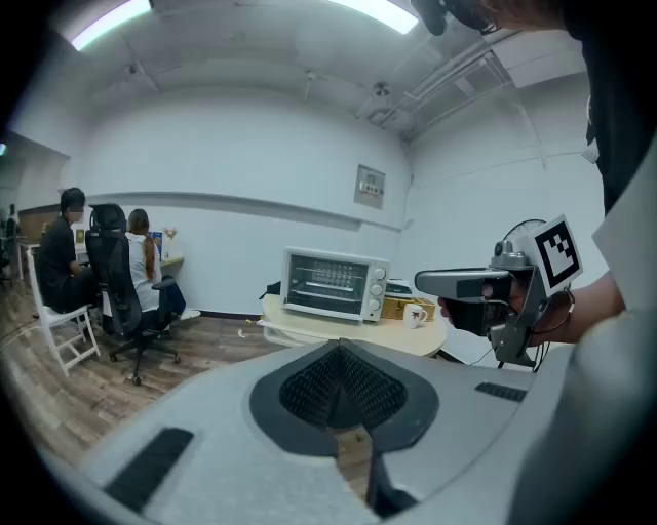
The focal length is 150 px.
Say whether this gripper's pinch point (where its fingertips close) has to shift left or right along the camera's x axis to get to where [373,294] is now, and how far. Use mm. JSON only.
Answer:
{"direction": "right", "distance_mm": 150}

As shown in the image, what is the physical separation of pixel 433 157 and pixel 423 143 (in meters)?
0.381

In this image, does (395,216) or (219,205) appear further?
(395,216)

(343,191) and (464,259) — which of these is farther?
(343,191)

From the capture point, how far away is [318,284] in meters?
0.836

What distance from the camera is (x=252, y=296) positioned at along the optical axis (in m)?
1.785

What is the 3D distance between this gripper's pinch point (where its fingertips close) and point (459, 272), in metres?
0.131

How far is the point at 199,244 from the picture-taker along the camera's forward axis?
1496mm

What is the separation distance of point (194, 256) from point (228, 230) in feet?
1.787

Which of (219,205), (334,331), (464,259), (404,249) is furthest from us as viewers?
(404,249)

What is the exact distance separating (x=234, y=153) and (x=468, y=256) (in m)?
2.725

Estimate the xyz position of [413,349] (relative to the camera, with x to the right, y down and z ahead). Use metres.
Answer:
(0.269, 0.289, 0.444)

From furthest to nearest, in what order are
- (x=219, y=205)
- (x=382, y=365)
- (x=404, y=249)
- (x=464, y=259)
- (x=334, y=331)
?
1. (x=404, y=249)
2. (x=219, y=205)
3. (x=464, y=259)
4. (x=334, y=331)
5. (x=382, y=365)

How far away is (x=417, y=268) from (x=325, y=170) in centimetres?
167.5

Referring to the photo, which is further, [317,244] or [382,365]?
[317,244]

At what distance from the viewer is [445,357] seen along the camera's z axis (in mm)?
1342

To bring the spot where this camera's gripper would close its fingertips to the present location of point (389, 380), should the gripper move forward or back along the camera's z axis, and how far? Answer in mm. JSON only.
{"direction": "back", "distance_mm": 50}

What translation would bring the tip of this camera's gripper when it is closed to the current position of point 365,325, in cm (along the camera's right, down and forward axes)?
(12.7, 20.2, 48.4)

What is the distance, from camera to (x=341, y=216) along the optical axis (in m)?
1.974

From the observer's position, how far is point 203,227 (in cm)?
148.2

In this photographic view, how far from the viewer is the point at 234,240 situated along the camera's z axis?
5.339ft

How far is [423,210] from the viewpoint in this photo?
183.5 cm

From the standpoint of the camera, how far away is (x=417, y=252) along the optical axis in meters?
1.875

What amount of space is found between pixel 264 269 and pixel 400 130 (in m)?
2.866

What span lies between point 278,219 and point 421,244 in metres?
1.803

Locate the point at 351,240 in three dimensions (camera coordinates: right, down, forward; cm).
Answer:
(25.8, -29.9, 206.5)

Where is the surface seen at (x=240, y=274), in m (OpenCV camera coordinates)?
(-1.103, 0.142, 1.706)
